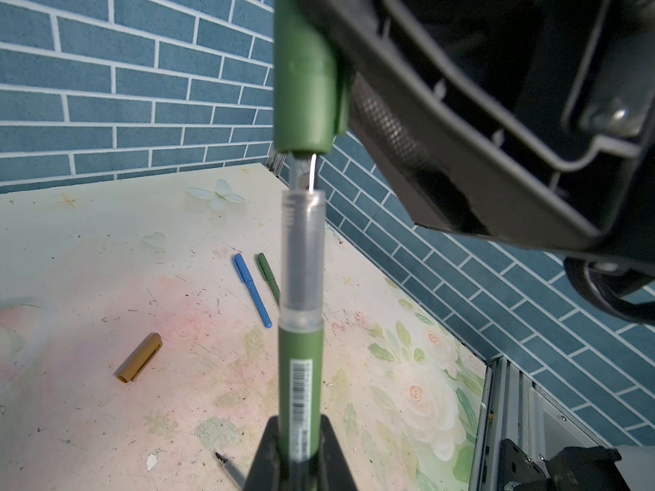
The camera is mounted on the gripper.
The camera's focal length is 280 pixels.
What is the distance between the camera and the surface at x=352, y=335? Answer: 474 mm.
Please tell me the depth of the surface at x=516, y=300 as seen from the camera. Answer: 609 mm.
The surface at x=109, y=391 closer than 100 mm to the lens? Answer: No.
